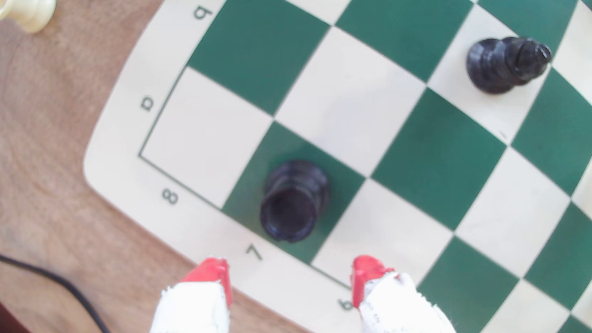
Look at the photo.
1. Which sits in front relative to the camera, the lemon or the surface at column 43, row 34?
Not found
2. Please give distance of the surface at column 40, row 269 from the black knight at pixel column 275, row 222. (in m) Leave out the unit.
Black knight not found
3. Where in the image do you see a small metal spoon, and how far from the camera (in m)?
No small metal spoon visible
